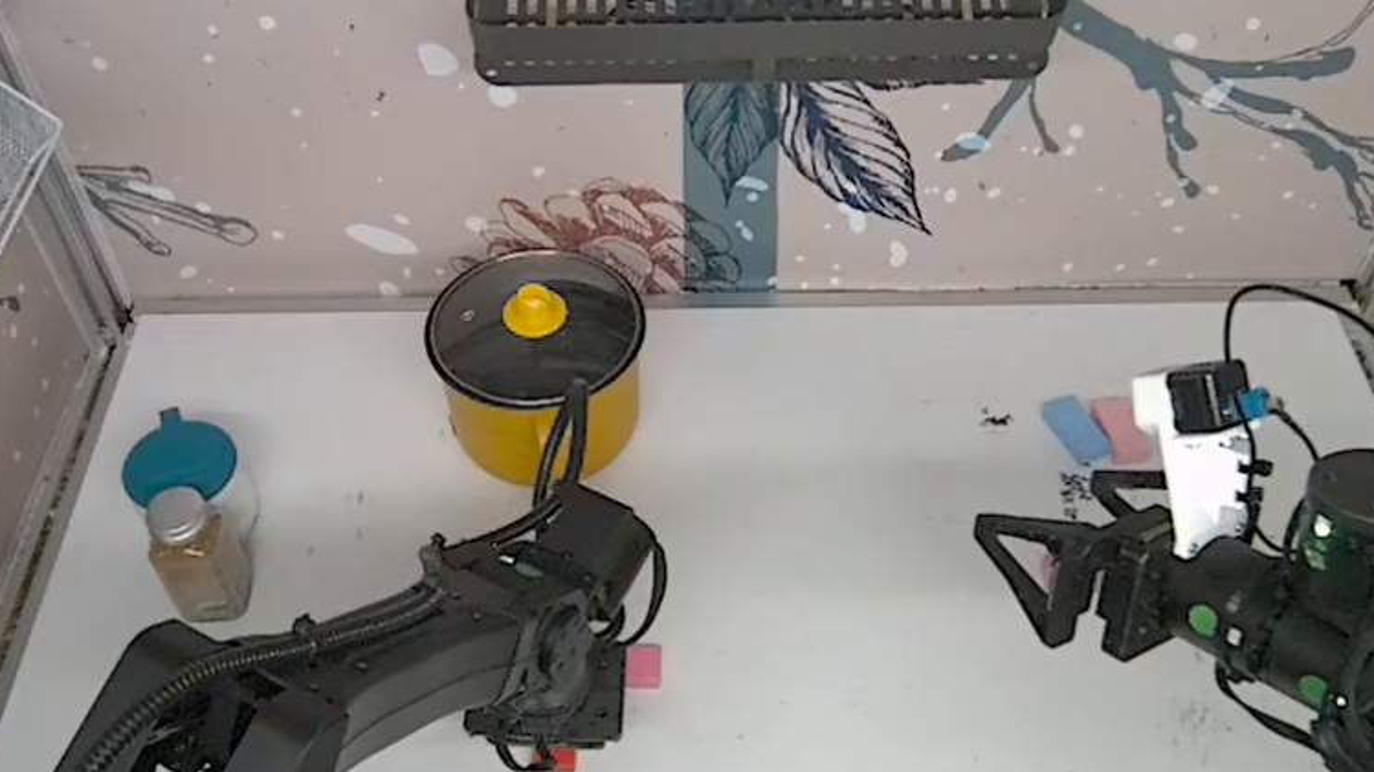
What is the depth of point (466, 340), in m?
1.077
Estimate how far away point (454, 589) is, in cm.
66.7
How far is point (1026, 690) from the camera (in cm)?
97.1
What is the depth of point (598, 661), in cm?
87.2
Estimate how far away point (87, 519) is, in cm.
110.0
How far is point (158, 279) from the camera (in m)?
1.256
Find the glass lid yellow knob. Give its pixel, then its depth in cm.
(516, 329), 103.5 cm
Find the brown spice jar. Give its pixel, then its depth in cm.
(200, 543), 96.4 cm
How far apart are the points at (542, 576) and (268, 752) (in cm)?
24.5
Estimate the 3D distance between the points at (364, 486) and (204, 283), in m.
0.311
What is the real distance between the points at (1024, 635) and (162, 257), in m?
0.837
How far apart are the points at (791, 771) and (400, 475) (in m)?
0.402
